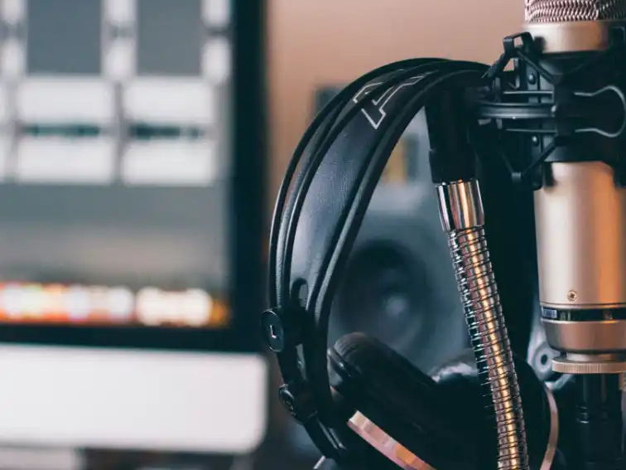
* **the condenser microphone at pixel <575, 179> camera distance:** 0.586 m
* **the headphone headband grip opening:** 0.033 m
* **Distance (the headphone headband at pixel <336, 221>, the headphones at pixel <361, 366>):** 0.074 m
